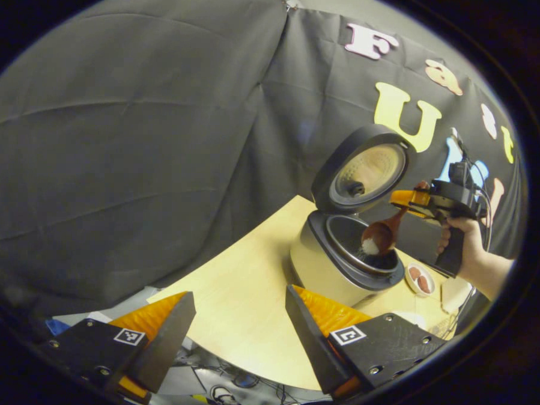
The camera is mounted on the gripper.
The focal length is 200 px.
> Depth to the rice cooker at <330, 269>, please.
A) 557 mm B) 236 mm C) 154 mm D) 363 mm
D
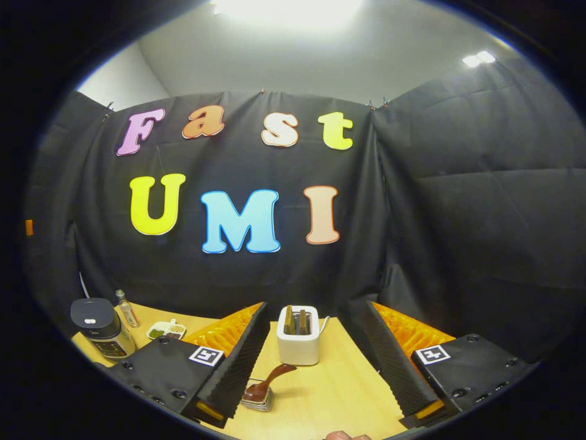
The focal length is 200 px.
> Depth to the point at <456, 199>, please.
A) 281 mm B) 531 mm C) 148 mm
B
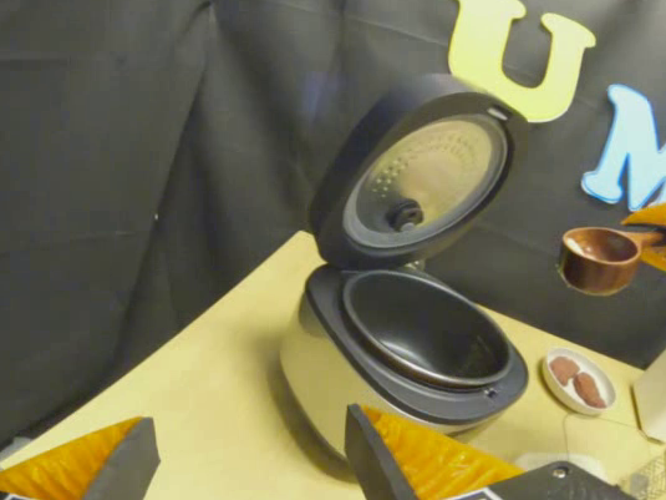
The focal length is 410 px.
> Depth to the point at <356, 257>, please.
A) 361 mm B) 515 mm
B
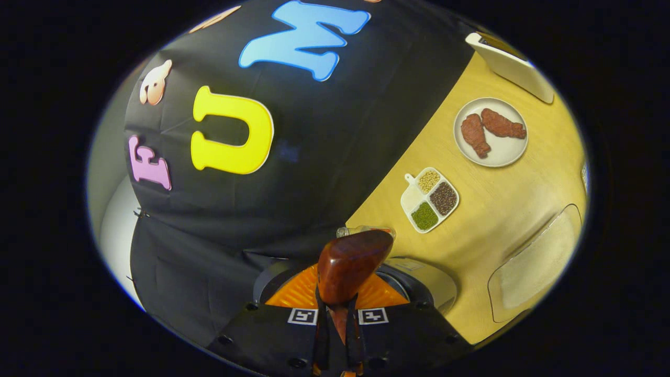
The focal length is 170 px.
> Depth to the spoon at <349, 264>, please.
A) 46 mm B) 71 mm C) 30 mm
B
